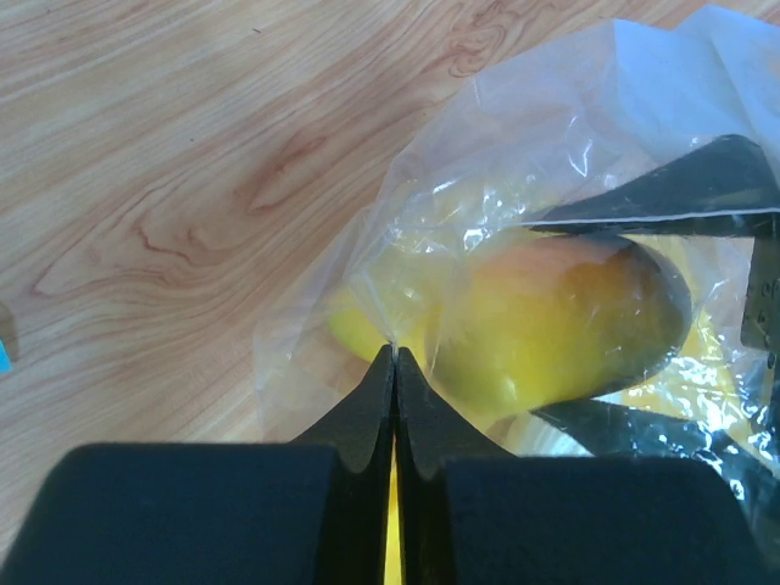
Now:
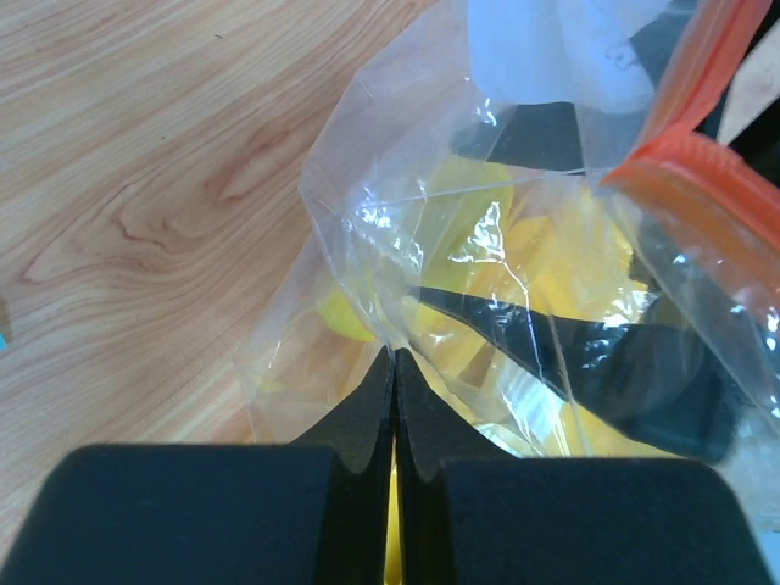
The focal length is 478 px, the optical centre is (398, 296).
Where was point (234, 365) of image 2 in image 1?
[258, 388]
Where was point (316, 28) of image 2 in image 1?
[360, 26]
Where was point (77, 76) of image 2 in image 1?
[102, 69]
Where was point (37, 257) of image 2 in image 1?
[49, 268]
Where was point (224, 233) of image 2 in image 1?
[253, 245]
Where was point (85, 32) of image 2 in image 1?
[113, 20]
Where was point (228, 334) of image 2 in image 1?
[253, 355]
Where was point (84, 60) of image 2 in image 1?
[111, 51]
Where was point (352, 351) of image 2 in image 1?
hidden
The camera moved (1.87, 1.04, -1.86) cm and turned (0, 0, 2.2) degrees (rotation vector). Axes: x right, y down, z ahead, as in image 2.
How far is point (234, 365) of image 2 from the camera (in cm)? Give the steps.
Match in image 1: (258, 388)
Lens distortion: small
With the camera's turn undone = (258, 388) rotated by (0, 0, -2.2) degrees = (262, 393)
Shift in x = 262 - 234 = 28 px
Pixels from centre = 262 - 398 = -136 px
Depth = (focal length · move right - pixels from centre · move ahead) / shift = (478 · 1.87 - (-136) · (-1.86)) / 28 = (893.86 - 252.96) / 28 = 640.9 / 28 = 22.9 cm
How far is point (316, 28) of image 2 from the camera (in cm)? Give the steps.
Match in image 1: (360, 26)
Lens distortion: small
With the camera's turn undone = (360, 26) rotated by (0, 0, -2.2) degrees = (350, 28)
Shift in x = 350 - 316 = 34 px
Pixels from centre = 350 - 398 = -48 px
Depth = (focal length · move right - pixels from centre · move ahead) / shift = (478 · 1.87 - (-48) · (-1.86)) / 34 = (893.86 - 89.28) / 34 = 804.58 / 34 = 23.7 cm
